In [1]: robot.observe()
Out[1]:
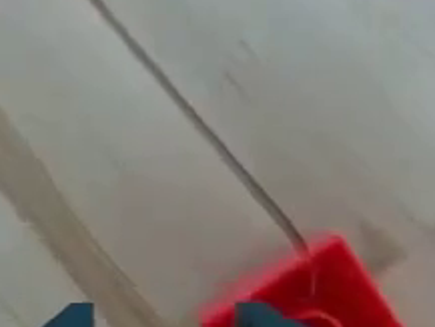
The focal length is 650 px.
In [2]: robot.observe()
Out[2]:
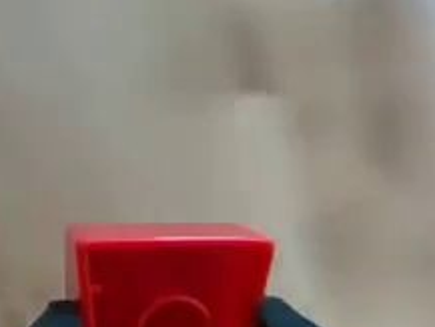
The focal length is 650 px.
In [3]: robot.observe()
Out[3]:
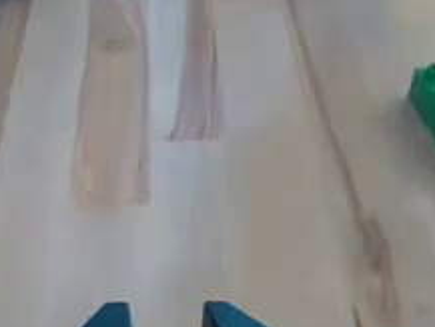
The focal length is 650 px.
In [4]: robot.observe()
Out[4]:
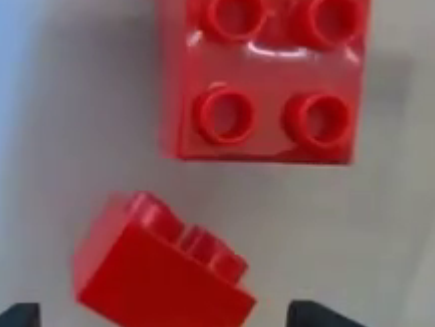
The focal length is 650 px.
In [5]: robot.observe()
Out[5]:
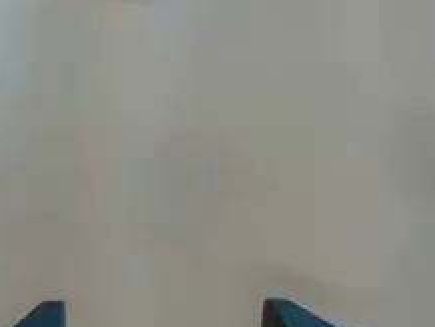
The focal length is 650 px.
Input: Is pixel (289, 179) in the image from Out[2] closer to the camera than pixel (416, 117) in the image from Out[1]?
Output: no
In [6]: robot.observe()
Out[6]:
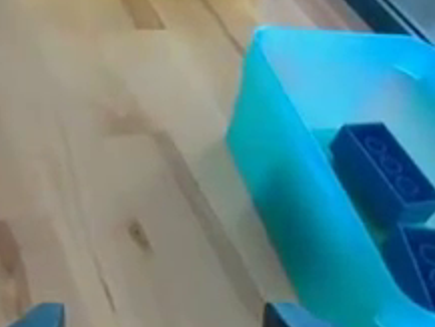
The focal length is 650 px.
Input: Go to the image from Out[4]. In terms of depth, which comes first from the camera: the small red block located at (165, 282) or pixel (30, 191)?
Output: small red block located at (165, 282)
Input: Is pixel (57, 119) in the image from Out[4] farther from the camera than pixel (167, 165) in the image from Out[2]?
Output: no
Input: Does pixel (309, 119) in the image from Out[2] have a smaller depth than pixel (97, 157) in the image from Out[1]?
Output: no
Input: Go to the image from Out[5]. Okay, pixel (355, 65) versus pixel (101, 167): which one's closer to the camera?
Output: pixel (101, 167)
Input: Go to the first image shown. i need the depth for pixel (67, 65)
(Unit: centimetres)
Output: 15.0
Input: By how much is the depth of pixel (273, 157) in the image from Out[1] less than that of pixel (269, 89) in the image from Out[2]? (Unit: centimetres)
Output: 3.4
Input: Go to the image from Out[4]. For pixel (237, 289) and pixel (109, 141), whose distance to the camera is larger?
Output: pixel (109, 141)
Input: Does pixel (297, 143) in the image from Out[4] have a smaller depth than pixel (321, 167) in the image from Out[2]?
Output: yes
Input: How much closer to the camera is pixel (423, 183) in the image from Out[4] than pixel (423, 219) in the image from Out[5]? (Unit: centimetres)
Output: 3.7
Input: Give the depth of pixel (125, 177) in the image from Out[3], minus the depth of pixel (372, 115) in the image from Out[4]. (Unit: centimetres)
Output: 18.2
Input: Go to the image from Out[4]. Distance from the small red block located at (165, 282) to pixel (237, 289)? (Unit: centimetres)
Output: 1.5
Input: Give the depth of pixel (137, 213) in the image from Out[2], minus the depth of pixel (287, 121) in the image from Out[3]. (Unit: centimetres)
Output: -21.0
